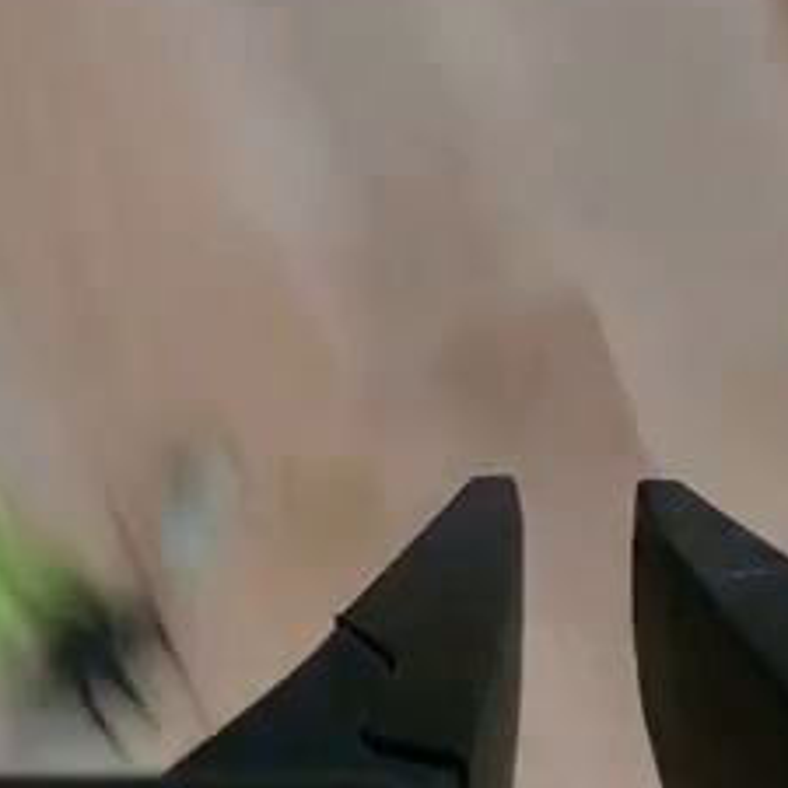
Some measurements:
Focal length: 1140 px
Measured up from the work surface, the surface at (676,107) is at 0.0 centimeters.
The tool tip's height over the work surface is 7.7 centimeters.
